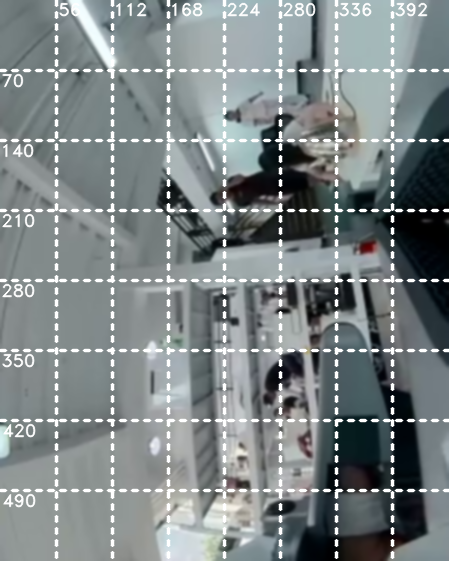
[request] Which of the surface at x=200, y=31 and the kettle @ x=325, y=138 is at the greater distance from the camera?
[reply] surface at x=200, y=31
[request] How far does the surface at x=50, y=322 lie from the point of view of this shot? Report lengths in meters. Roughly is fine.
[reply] 1.8
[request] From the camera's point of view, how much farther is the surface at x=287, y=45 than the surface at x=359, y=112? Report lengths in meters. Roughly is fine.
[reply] 2.0
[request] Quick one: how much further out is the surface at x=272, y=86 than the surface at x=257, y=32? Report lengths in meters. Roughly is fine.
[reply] 0.9
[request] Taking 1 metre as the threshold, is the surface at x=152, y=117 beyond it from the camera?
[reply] Yes.
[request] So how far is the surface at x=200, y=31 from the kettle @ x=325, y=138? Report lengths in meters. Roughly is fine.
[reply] 3.7
